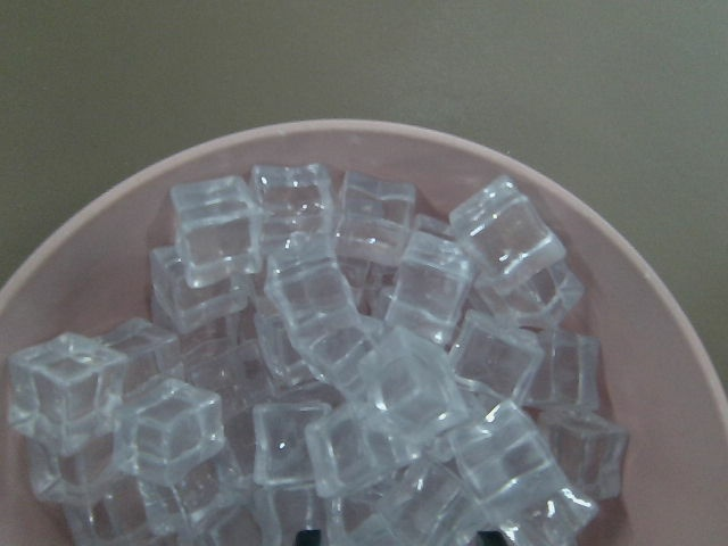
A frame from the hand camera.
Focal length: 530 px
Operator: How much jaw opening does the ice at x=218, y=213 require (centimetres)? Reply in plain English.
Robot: Measured across, the ice at x=218, y=213 comes to 2.4 cm.
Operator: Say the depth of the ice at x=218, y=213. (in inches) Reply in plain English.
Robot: The range from the camera to the ice at x=218, y=213 is 5.9 in.
